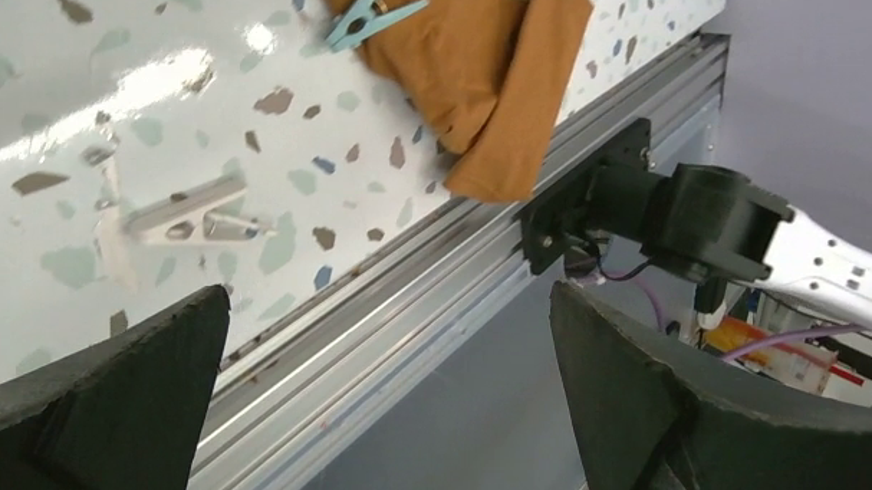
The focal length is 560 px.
Question: If I slice the image with a vertical cut through the gripper, which piece, right or left, would contain the clip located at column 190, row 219?
Answer: left

Question: Is the gripper's right side, from the camera's view, the side facing the clip?
Answer: no

